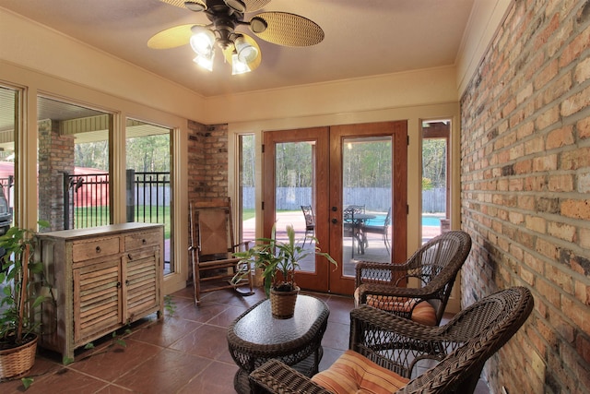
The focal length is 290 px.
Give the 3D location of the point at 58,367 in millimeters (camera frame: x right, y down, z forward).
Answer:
(-1687, 1217, 2096)

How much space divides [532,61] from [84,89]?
3253 mm

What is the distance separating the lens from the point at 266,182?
3861 millimetres

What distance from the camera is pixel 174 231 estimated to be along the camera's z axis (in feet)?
12.4

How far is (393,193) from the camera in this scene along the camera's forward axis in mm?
3311

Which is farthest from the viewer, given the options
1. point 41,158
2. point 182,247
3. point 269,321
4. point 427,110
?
point 182,247

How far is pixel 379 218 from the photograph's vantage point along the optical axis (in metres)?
3.41

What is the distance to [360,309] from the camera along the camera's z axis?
59.7 inches

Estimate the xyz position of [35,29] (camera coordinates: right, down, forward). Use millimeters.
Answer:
(-2006, -1297, 2270)

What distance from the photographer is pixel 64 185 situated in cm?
270

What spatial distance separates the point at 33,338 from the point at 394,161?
3512mm

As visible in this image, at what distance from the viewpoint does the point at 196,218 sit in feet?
12.0

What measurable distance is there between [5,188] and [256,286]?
8.82 feet

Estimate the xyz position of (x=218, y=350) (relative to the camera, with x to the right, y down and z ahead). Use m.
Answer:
(-0.61, 1.22, 2.34)

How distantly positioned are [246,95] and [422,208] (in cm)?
261

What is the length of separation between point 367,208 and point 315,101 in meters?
1.43

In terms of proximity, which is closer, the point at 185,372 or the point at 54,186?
the point at 185,372

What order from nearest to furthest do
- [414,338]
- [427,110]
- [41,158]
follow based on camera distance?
[414,338]
[41,158]
[427,110]

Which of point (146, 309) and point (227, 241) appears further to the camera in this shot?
point (227, 241)

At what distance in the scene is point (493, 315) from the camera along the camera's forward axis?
1.10 meters

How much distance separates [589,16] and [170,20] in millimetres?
2440

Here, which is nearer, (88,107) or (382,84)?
(88,107)

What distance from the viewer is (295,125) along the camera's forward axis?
369 centimetres
